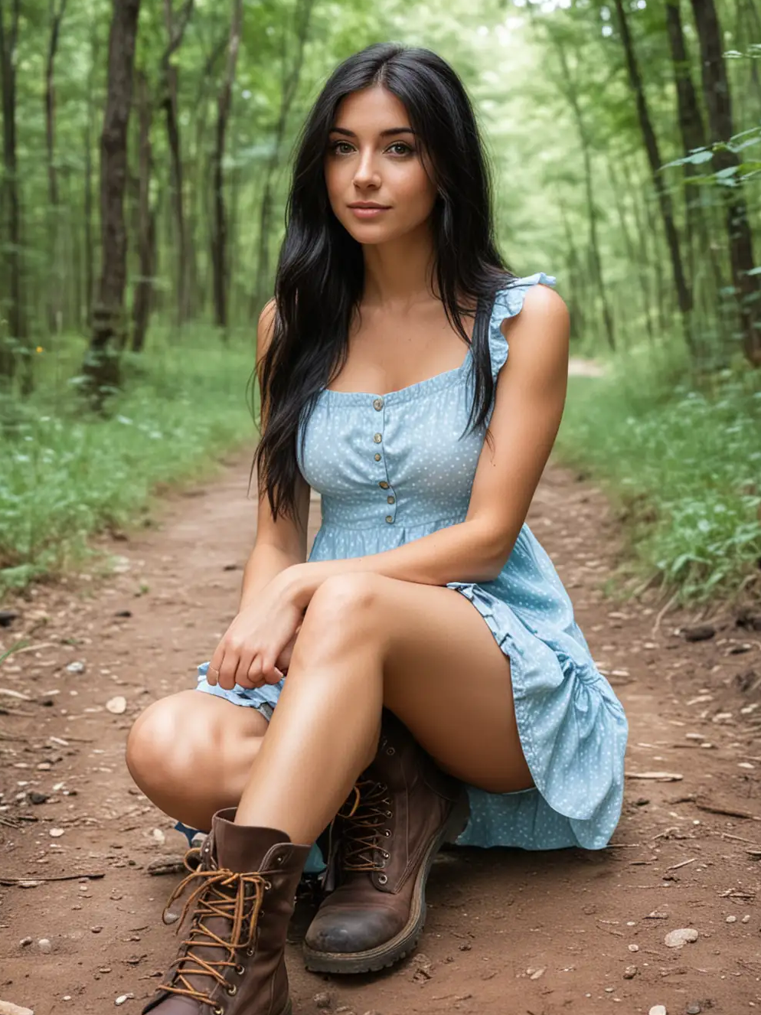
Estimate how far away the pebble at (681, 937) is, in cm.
196.3
